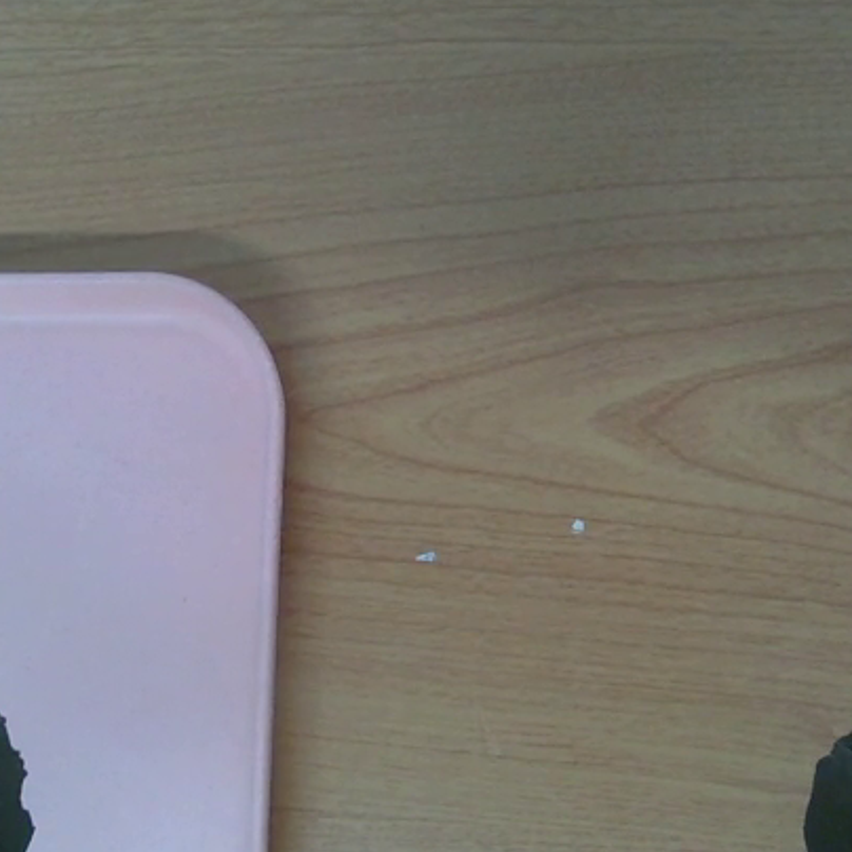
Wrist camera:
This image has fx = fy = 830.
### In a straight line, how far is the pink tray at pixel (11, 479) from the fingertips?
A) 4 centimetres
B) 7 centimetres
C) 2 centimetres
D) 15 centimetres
D

